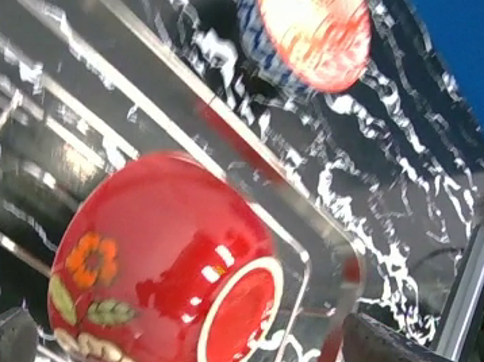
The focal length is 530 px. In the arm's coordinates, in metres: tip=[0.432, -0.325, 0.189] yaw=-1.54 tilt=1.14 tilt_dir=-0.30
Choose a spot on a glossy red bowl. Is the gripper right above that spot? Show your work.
Glossy red bowl: pixel (166, 278)
Spot straight below the gripper: (73, 326)
Offset right in the picture ≈ 0.023 m
Offset up in the picture ≈ 0.018 m
Picture right, in the arm's axes = (cos(yaw), sin(yaw)) = (cos(-1.54), sin(-1.54)) = (0.031, -1.000)
Picture up, in the arm's axes = (-sin(yaw), cos(yaw)) = (1.000, 0.031)
Move = offset right * picture right + offset up * picture up = 0.023 * (0.031, -1.000) + 0.018 * (1.000, 0.031) = (0.019, -0.022) m
Target = tip + move = (0.432, -0.325) + (0.019, -0.022) = (0.451, -0.347) m
Length of the move = sqrt(0.019^2 + (-0.022)^2) = 0.029 m
Lined up (within 0.02 m)? 0.029 >= 0.02, so no
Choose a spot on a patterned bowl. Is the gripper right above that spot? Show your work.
Patterned bowl: pixel (302, 2)
Spot straight below the gripper: (73, 326)
Offset right in the picture ≈ 0.198 m
Offset up in the picture ≈ 0.259 m
Picture right, in the arm's axes = (cos(yaw), sin(yaw)) = (cos(-1.54), sin(-1.54)) = (0.031, -1.000)
Picture up, in the arm's axes = (-sin(yaw), cos(yaw)) = (1.000, 0.031)
Move = offset right * picture right + offset up * picture up = 0.198 * (0.031, -1.000) + 0.259 * (1.000, 0.031) = (0.265, -0.190) m
Target = tip + move = (0.432, -0.325) + (0.265, -0.190) = (0.697, -0.515) m
Length of the move = sqrt(0.265^2 + (-0.190)^2) = 0.326 m
Lined up (within 0.02 m)? 0.326 >= 0.02, so no
